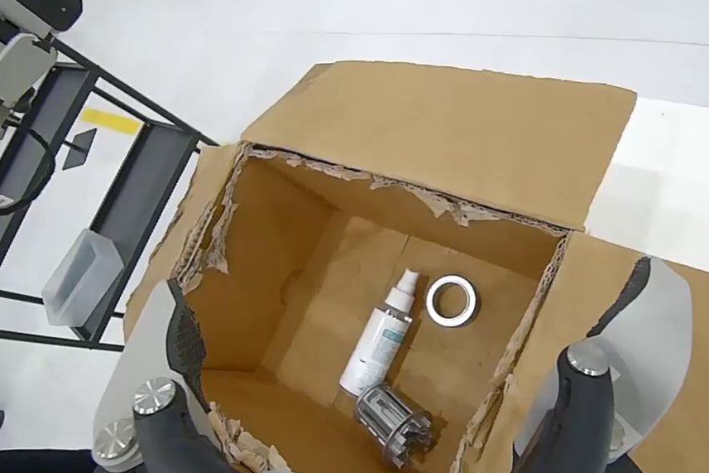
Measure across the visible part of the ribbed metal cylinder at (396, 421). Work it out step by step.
Actual size ~ 6.9 cm
Opposite edges: (374, 387), (418, 453)
Size in pixels = sqrt((418 - 374)**2 + (453 - 387)**2) = 79 px
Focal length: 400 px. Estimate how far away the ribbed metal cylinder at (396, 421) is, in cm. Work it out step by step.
Depth = focal length * actual size / size in pixels = 400 * 6.9 / 79 = 34.9 cm
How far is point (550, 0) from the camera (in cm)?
126.0
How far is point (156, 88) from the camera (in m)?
2.157
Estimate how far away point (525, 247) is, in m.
0.281
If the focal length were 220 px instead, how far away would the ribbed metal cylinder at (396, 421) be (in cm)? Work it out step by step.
Depth = focal length * actual size / size in pixels = 220 * 6.9 / 79 = 19.2 cm
